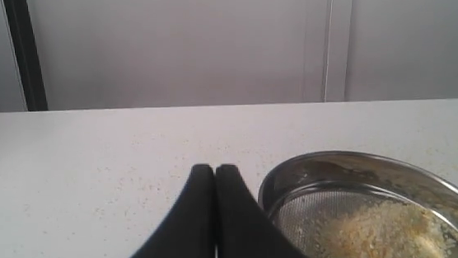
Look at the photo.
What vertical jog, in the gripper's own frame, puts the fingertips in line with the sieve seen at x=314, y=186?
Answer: down 20.2 cm
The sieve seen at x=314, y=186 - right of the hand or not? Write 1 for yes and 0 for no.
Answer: 1
